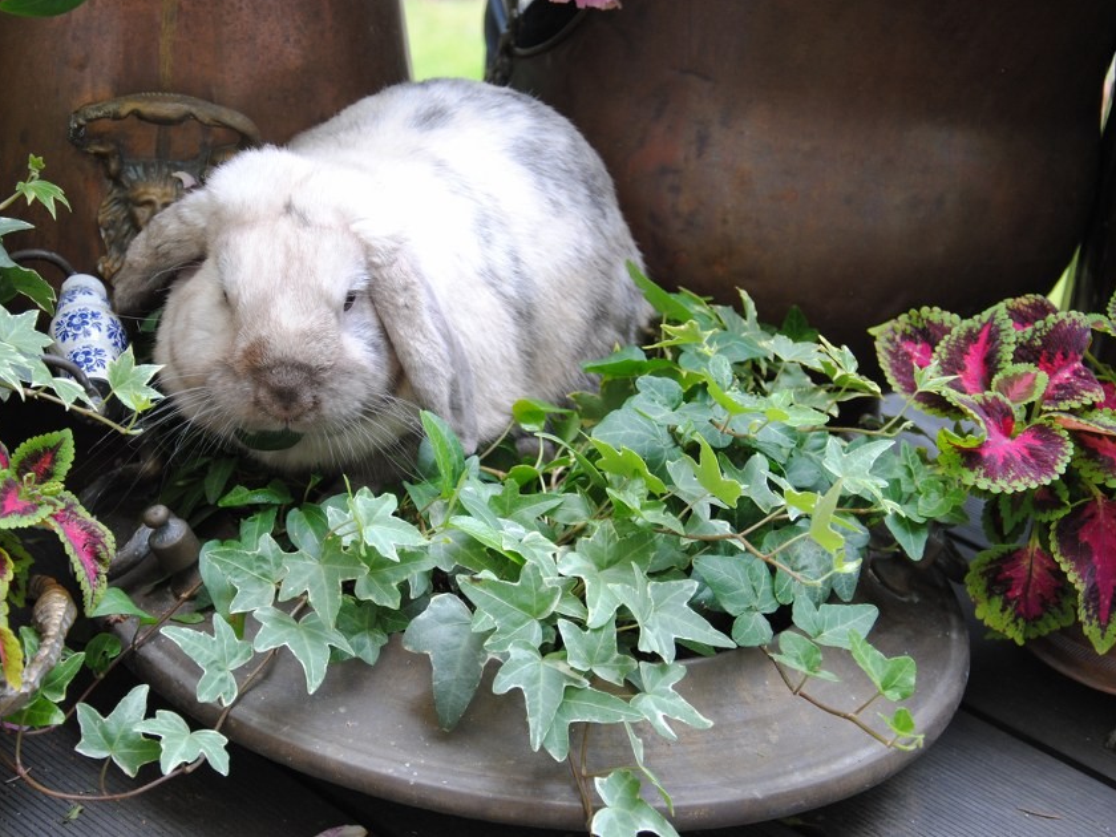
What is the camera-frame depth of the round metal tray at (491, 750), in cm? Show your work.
Edge pixels: (159, 692), (962, 607)
True size across the view ≈ 32.6 cm
Size in pixels = √((962 − 159)² + (692 − 607)²) = 807 px
Focal length ≈ 2390 px
Depth = focal length × true size ÷ size in pixels = 2390 × 32.6 ÷ 807 = 96.5 cm
